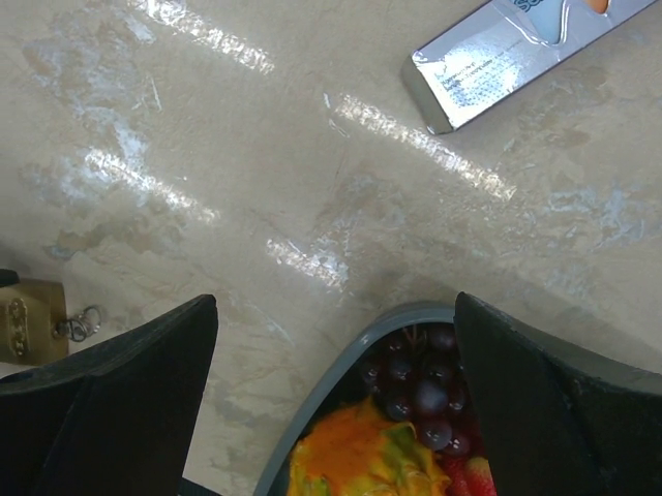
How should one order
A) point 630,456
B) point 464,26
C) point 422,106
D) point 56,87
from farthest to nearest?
point 56,87, point 422,106, point 464,26, point 630,456

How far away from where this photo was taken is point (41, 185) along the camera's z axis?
28.8cm

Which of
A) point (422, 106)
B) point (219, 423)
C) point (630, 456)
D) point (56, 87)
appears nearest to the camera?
point (630, 456)

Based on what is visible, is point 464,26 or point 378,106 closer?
point 464,26

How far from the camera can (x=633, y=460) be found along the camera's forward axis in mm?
61

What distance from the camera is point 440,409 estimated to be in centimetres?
22.5

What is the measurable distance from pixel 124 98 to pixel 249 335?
0.609ft

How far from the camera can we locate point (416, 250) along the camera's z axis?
281mm

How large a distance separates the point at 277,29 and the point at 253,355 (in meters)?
0.23

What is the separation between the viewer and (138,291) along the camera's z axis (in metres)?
0.30

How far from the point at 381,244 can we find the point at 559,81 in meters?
0.15

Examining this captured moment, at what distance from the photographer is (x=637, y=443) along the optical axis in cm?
5.8

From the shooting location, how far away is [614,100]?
25.0cm

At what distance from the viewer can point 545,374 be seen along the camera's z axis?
3.28 inches

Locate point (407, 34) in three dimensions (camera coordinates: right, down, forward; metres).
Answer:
(0.042, -0.136, 0.250)

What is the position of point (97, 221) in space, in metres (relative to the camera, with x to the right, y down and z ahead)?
(-0.175, -0.024, 0.292)

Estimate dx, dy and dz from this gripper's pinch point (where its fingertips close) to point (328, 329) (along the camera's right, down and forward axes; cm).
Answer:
(-0.6, 3.7, 15.0)

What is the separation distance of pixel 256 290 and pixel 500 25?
22.2 cm

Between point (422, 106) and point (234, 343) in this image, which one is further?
point (234, 343)

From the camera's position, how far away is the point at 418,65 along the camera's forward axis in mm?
215

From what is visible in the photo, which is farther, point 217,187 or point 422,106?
point 217,187

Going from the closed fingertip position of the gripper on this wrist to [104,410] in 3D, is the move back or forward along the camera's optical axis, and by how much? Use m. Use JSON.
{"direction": "back", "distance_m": 0.072}

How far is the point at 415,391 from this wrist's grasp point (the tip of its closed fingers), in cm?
11.2

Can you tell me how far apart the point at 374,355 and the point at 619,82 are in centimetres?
22.9

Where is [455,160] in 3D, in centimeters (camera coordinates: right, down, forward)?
(7.6, -6.1, 26.5)

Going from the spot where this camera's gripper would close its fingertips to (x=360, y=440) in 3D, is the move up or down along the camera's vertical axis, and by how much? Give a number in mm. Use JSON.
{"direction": "down", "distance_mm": 91}
